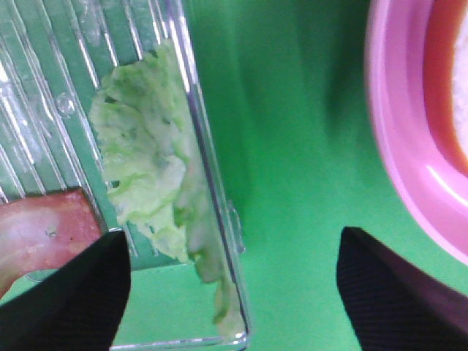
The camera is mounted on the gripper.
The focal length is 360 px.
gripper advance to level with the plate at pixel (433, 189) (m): 0.031
